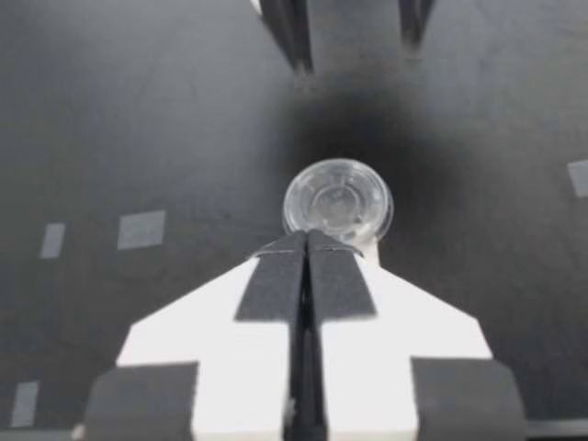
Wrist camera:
| estimated 3D distance, point <423, 123> to point <527, 389> (cm) | 14.0 |
| closer to camera (point <527, 389> vs point <52, 209>) | point <527, 389> |
| point <201, 233> z distance from camera (cm) | 28.9 |
